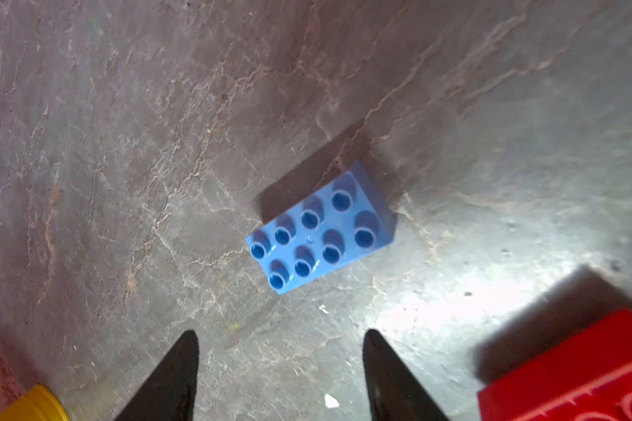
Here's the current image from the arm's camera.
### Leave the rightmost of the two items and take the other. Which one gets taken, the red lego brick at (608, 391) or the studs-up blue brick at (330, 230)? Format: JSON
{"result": "the studs-up blue brick"}

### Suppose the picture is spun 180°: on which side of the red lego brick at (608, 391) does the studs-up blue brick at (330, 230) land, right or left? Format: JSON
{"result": "right"}

